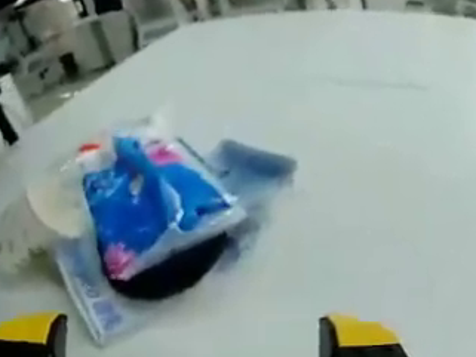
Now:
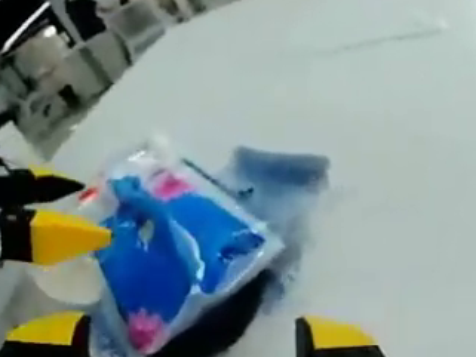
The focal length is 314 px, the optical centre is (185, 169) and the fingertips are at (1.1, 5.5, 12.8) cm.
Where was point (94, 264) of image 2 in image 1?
[84, 205]
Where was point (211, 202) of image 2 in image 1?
[194, 173]
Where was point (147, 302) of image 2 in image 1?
[125, 239]
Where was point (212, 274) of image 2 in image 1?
[188, 220]
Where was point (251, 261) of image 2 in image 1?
[219, 217]
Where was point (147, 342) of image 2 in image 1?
[118, 270]
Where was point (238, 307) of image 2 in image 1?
[199, 258]
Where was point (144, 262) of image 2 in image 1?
[130, 207]
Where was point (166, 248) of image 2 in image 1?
[152, 196]
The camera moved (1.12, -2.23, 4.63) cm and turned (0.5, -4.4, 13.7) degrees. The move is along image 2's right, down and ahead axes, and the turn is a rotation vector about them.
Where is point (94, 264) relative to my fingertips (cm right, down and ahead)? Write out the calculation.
Same point in image 1: (84, 205)
Lens distortion: too large to triangulate
Depth by eye ≈ 25.7 cm
Right of the camera ≈ -8.0 cm
Down from the camera ≈ 8.3 cm
From the fingertips = (right, down, depth) - fingertips = (-8.0, 8.3, 25.7) - (1.1, 5.5, 12.8) = (-9.1, 2.8, 12.9) cm
Is that point where the fingertips would close? no
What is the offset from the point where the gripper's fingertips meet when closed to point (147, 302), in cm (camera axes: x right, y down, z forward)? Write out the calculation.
Same point in image 1: (125, 239)
Lens distortion: too large to triangulate
Depth by eye ≈ 17.8 cm
Right of the camera ≈ -2.3 cm
Down from the camera ≈ 8.2 cm
From the fingertips = (right, down, depth) - fingertips = (-2.3, 8.2, 17.8) - (1.1, 5.5, 12.8) = (-3.4, 2.7, 5.0) cm
Is that point where the fingertips would close? no
